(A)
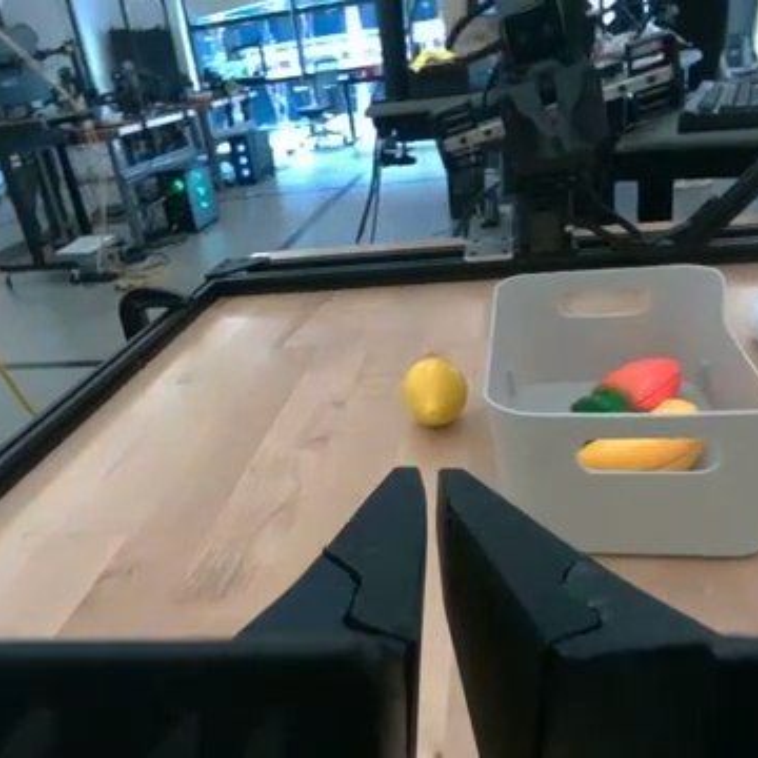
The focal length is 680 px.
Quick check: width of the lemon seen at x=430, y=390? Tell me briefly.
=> 41 mm
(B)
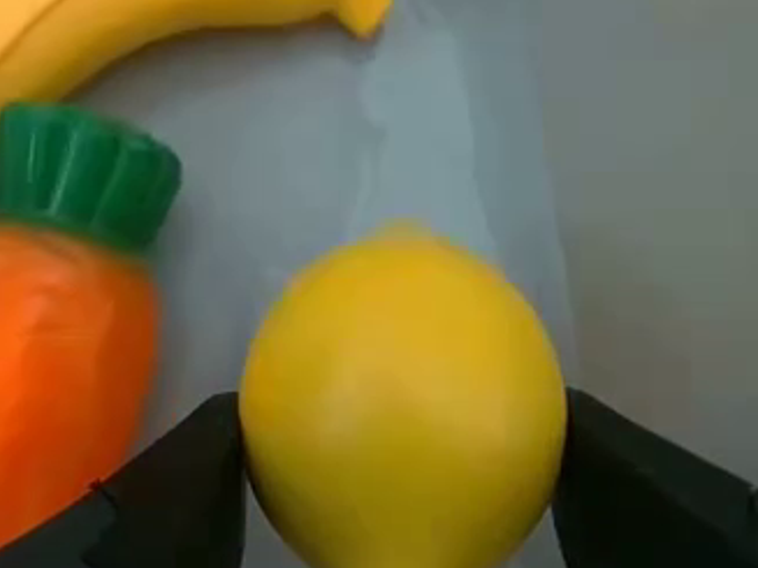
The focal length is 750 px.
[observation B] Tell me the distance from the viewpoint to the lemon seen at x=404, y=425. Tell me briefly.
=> Around 81 mm.
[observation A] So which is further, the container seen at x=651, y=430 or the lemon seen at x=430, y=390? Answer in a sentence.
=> That would be the lemon.
